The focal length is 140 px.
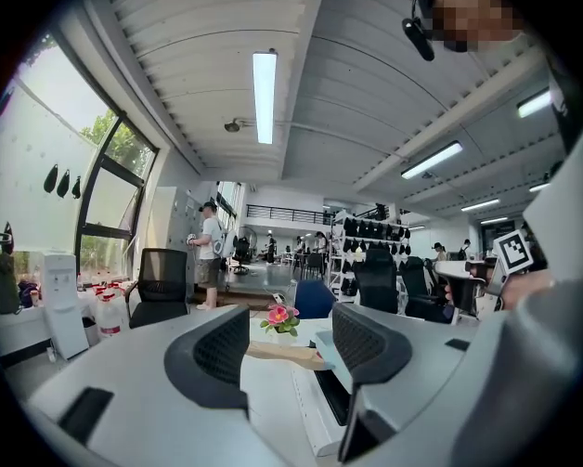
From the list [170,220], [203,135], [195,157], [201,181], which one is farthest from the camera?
[201,181]

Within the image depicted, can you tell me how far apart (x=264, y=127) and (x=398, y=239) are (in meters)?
3.599

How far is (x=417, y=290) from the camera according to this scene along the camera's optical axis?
4.394 feet

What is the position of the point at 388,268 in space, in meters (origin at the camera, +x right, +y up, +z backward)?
(1.003, -0.364, -1.257)

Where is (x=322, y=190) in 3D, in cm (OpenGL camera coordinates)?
(77.6, 106.9, -337.3)

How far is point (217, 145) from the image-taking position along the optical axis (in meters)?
2.249

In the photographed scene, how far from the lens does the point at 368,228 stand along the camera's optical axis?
111.15 inches

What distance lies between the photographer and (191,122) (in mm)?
1605

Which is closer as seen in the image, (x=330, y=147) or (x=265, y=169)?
(x=330, y=147)

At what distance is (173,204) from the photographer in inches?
63.82

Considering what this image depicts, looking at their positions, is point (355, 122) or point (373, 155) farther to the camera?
point (373, 155)

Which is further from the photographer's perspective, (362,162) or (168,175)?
(362,162)

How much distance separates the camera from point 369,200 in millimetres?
3489

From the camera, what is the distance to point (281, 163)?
2534 millimetres

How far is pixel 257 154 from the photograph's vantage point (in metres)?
2.581

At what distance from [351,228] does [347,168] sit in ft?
4.378

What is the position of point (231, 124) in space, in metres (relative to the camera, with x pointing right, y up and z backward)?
(-0.740, 1.348, -1.404)

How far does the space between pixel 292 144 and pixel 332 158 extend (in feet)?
2.783

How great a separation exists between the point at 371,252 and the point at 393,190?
3.193 metres

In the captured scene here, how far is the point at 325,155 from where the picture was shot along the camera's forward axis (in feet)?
8.098

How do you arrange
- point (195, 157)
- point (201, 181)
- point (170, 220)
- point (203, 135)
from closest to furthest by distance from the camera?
point (170, 220)
point (203, 135)
point (195, 157)
point (201, 181)

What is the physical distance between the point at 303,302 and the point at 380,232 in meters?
2.680

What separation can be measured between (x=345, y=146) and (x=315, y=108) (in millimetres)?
918
